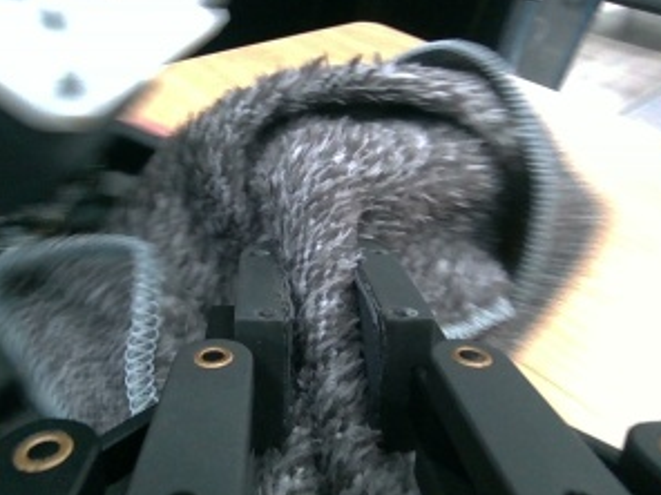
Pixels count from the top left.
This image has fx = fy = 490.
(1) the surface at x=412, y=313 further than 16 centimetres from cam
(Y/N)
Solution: N.
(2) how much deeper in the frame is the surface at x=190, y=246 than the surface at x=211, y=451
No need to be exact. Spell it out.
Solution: Five centimetres.
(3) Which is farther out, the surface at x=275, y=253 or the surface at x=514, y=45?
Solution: The surface at x=514, y=45.
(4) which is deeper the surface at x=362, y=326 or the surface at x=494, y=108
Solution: The surface at x=494, y=108.
